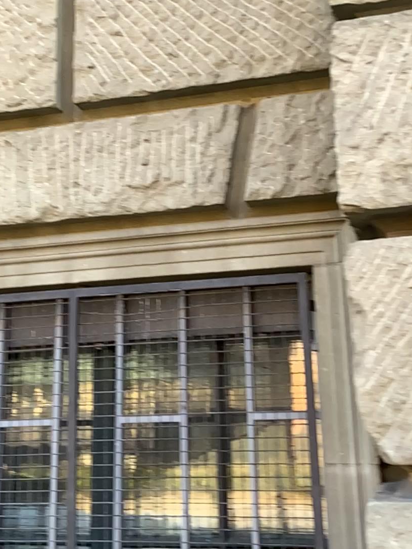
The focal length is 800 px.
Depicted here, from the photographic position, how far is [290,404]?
7.05 feet

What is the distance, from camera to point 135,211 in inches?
88.9

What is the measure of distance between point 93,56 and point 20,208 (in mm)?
501

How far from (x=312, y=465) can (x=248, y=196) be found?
72 centimetres

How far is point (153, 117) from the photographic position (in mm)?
2297

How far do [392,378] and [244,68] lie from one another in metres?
1.03

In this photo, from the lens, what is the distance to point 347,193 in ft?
5.49

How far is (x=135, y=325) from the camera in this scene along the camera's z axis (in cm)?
238

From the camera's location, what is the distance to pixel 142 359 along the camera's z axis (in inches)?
92.4

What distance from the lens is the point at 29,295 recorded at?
242 cm

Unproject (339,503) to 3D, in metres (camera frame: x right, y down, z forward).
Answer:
(0.32, 0.55, 1.99)

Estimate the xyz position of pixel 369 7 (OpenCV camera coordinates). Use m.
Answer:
(0.37, -0.61, 1.78)

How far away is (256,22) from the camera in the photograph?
2.22m

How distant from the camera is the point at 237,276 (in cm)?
226

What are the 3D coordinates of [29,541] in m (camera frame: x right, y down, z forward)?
(-0.50, 0.75, 2.35)
